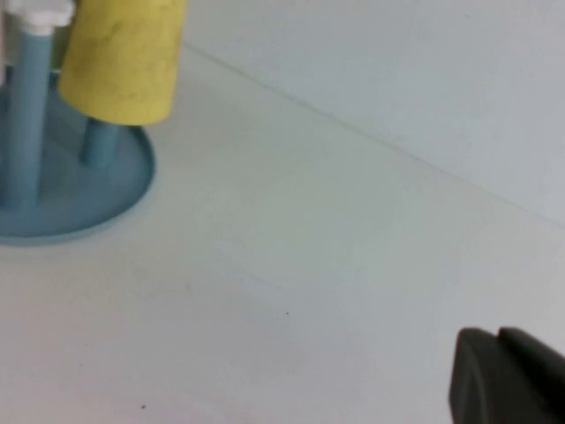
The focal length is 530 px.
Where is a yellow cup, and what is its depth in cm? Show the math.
Position in the image: (124, 57)
Endpoints: (67, 50), (178, 65)
Apparent span = √((178 - 67)² + (65 - 50)²) = 112 px
True span ≈ 7.2 cm
Distance = focal length · true span / apparent span = 530 · 7.2 / 112 = 34.1 cm
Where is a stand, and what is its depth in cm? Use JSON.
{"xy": [107, 189], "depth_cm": 39.7}
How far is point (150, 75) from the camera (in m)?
0.36
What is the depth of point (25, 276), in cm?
32.5
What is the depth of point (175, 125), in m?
0.49
